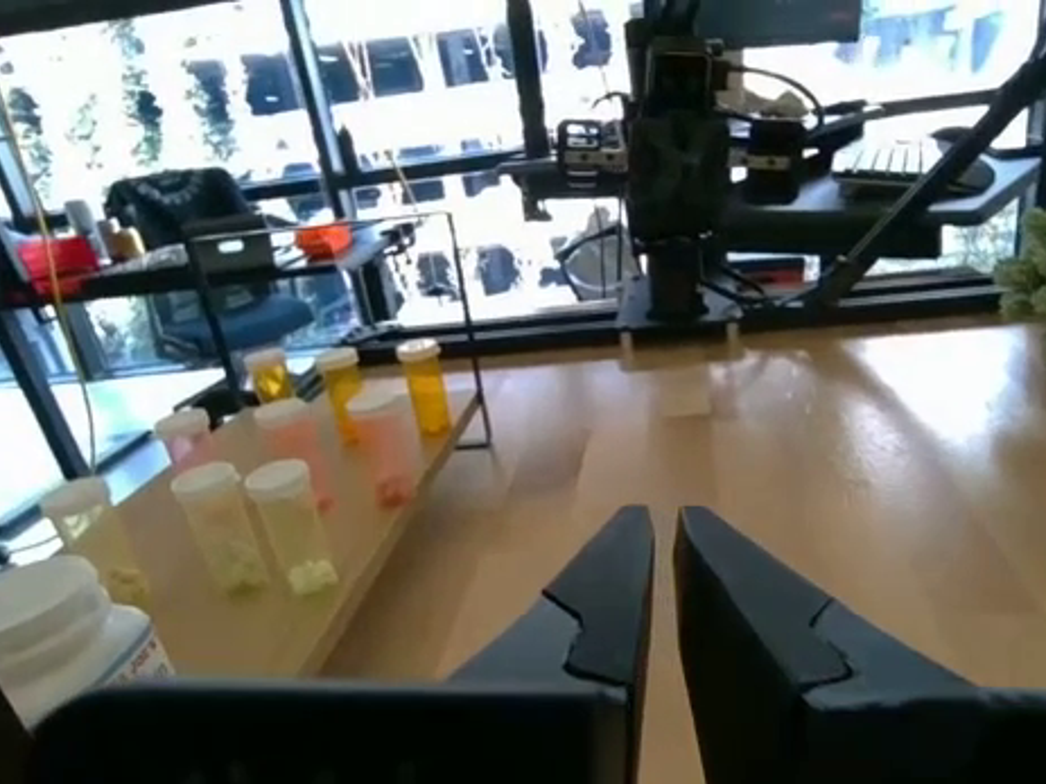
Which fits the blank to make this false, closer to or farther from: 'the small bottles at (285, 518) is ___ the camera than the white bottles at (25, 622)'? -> Closer to.
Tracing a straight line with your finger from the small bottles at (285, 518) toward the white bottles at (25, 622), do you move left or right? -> Left.
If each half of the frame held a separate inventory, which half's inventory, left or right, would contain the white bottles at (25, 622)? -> Left.
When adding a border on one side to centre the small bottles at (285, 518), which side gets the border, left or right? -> Left.
